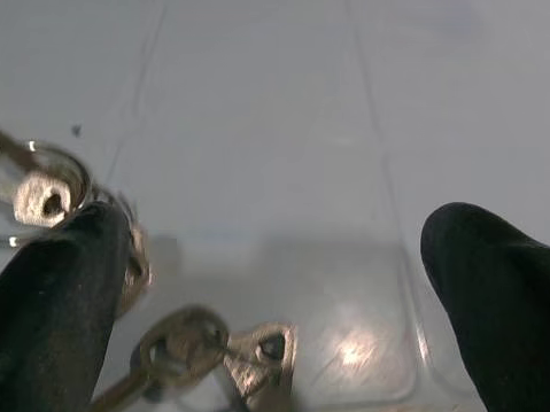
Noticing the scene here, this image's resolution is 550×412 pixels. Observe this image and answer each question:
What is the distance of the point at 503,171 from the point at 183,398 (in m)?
0.178

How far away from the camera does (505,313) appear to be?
0.253 ft

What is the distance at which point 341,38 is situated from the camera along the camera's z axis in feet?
0.867

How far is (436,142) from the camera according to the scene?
0.730 ft

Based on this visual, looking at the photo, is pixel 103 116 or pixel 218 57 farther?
pixel 218 57

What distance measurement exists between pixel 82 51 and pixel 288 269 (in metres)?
0.131

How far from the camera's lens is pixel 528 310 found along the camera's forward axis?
0.236ft

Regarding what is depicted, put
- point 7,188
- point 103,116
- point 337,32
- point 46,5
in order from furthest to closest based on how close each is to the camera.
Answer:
point 337,32, point 46,5, point 103,116, point 7,188

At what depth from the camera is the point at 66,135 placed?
16.2 cm

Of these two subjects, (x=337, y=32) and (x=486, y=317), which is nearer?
(x=486, y=317)

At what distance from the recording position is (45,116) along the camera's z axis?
16.5cm

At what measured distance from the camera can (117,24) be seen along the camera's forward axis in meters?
0.215

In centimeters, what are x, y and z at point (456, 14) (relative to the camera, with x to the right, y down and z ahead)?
(12.6, -13.4, 33.0)

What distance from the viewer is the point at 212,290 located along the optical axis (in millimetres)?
138

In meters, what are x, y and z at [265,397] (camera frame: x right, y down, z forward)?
(-0.003, 0.049, 0.121)

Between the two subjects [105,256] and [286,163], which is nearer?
[105,256]

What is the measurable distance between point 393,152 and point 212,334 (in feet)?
0.398

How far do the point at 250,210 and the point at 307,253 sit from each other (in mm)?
25

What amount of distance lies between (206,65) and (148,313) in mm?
128

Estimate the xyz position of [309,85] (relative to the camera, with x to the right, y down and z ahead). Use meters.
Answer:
(0.016, -0.058, 0.225)

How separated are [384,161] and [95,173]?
0.118 metres

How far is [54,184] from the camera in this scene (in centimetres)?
14.2

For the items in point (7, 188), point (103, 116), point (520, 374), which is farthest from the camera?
point (103, 116)
